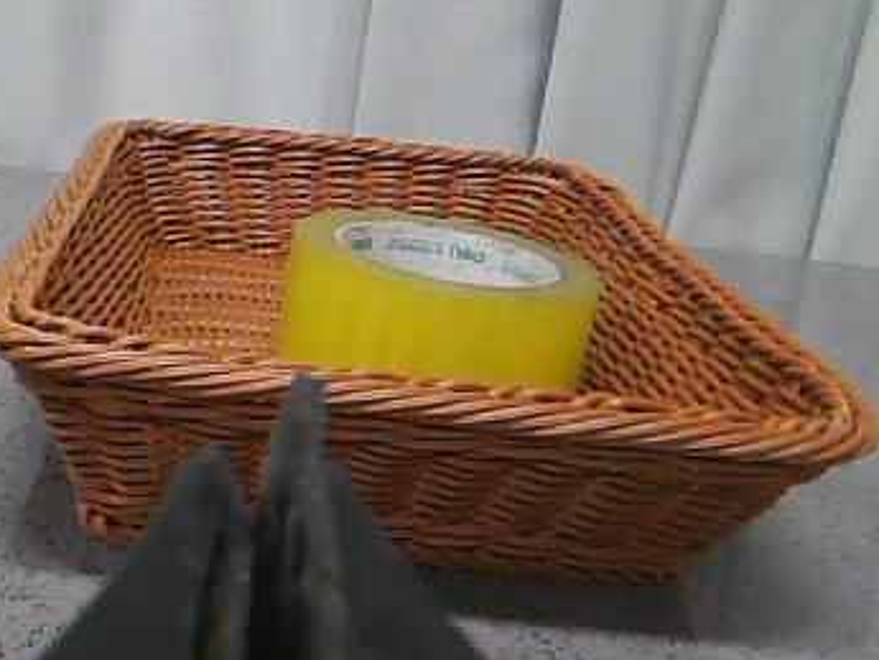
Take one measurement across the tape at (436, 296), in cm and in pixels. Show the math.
Actual size ≈ 10.4 cm
Opposite edges: (287, 282), (594, 312)
Apparent size = √((594 − 287)² + (312 − 282)²) = 308 px
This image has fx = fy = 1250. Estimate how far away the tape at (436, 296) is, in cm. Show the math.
Depth = focal length × actual size / apparent size = 1250 × 10.4 / 308 = 42.2 cm
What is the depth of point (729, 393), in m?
0.393
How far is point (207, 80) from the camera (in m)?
0.783
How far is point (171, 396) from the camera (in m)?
0.308
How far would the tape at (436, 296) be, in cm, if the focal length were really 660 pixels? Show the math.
Depth = focal length × actual size / apparent size = 660 × 10.4 / 308 = 22.3 cm
